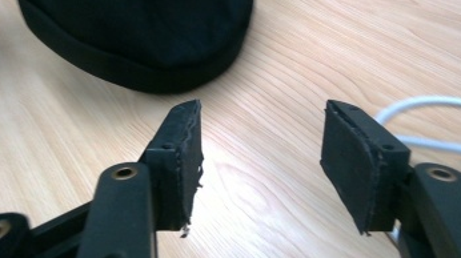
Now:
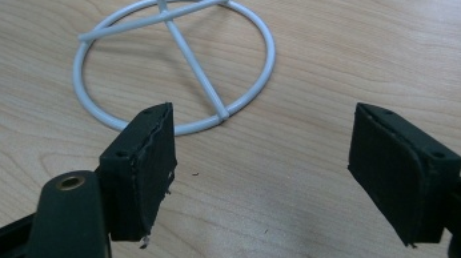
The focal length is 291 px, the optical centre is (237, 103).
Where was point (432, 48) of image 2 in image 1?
out of view
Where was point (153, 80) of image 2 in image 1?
hidden
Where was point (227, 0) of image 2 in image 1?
out of view
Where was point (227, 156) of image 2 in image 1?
out of view
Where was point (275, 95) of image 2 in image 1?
out of view
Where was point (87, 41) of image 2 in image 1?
hidden
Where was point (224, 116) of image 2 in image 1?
out of view
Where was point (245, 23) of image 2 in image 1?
out of view
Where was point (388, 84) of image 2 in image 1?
out of view
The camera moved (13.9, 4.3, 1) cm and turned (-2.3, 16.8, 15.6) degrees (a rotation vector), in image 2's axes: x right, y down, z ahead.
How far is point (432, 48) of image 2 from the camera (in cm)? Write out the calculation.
Match in image 1: out of view, so can't triangulate
Depth ≈ 20.2 cm
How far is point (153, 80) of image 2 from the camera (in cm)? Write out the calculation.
Match in image 1: hidden, so can't triangulate
Depth ≈ 18.7 cm
